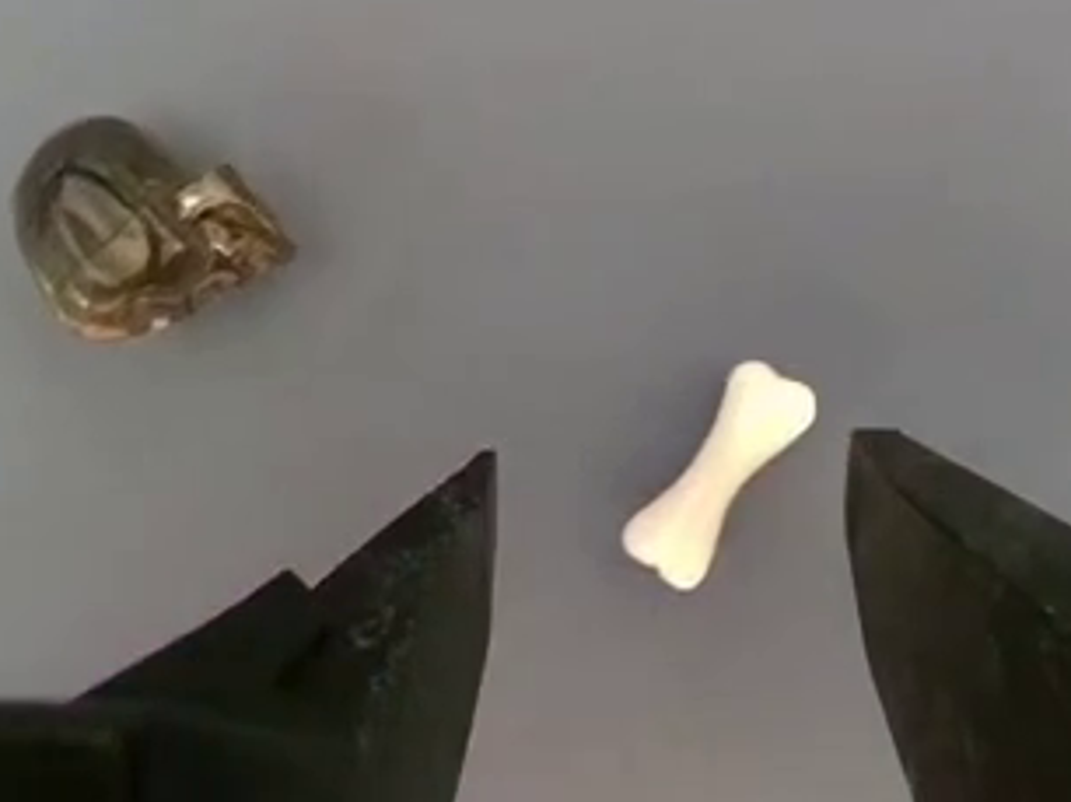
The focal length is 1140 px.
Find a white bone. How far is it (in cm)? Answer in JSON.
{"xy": [719, 478], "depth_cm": 11.6}
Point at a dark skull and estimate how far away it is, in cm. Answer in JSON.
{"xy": [145, 229], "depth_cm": 10.5}
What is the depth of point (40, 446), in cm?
12.2
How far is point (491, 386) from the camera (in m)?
0.12
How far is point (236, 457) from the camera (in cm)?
12.1
